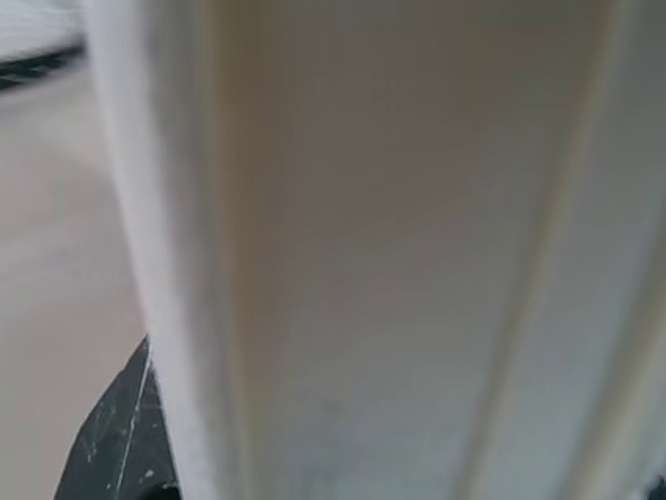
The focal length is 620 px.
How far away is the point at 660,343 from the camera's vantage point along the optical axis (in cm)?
5.9

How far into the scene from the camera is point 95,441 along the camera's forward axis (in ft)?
0.215

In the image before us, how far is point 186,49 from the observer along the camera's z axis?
0.049 meters

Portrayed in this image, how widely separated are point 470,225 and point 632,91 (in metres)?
0.016

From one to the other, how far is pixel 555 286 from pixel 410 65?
0.023 m

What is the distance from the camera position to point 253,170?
0.168 ft

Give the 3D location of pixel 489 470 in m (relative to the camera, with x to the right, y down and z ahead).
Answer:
(0.015, 0.022, 0.063)

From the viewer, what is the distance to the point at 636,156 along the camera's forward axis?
0.052 meters

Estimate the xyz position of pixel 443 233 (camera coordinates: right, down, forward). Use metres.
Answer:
(0.009, -0.001, 0.053)

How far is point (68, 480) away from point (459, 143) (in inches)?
2.00

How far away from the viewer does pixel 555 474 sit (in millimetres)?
63

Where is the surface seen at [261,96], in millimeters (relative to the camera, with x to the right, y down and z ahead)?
(-6, -12, 49)

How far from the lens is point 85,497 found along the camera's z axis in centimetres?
6.0

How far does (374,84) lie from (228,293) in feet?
0.071

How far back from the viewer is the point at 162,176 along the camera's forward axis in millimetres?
54

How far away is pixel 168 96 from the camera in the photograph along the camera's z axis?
0.167 feet

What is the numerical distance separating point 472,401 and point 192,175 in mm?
33
